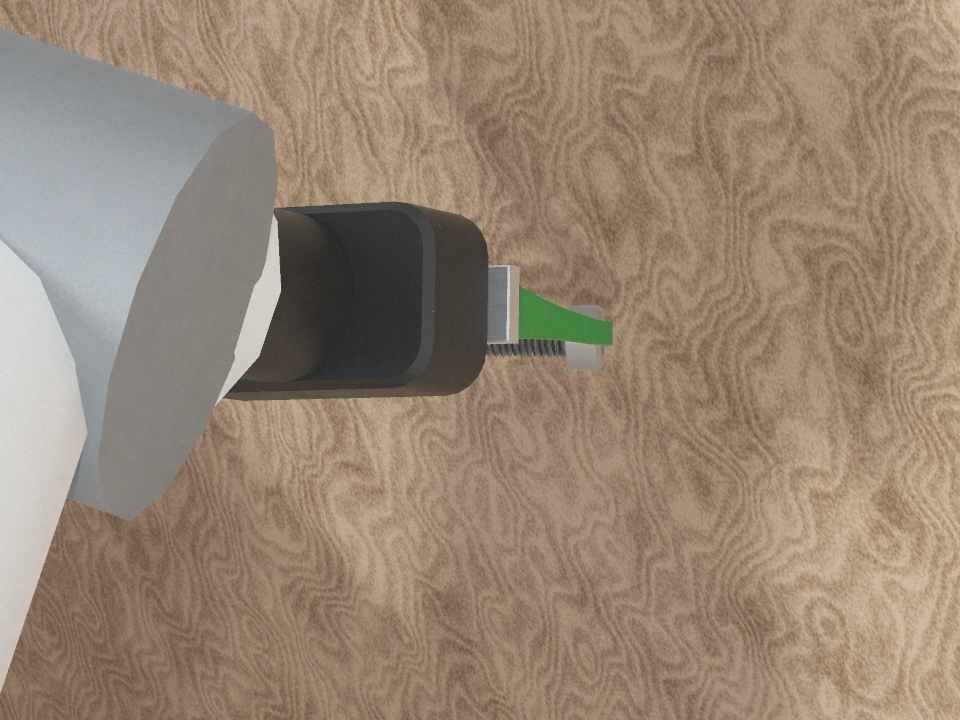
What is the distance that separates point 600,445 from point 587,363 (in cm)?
11.3

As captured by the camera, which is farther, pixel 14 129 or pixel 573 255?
pixel 573 255

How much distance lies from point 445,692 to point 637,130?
1.032 ft

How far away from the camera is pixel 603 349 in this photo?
1131 mm

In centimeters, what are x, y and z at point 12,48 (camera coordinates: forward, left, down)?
(89.4, 10.6, -7.0)

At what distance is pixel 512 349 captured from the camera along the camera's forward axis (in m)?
1.13

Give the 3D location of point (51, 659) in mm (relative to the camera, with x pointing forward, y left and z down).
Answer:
(1707, 185, 129)

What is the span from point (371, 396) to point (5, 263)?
0.20 meters

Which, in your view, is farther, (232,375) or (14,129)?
(232,375)

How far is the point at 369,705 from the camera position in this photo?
1450 millimetres

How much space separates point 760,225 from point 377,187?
0.21m

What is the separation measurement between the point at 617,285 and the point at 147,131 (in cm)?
33.7

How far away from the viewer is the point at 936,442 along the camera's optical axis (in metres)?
1.08

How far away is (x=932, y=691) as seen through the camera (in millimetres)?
1126

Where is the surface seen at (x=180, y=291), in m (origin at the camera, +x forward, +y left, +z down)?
(0.885, 0.067, -0.015)

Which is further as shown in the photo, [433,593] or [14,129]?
[433,593]

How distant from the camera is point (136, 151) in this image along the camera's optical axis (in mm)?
867

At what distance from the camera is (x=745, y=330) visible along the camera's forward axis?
3.727ft

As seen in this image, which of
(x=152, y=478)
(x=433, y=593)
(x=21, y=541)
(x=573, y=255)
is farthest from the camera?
(x=433, y=593)

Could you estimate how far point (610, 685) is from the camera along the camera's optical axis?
50.69 inches

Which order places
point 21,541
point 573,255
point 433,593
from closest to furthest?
point 21,541 < point 573,255 < point 433,593

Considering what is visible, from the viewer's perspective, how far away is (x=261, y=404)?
56.29 inches

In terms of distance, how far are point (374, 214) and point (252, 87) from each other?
33.5 centimetres
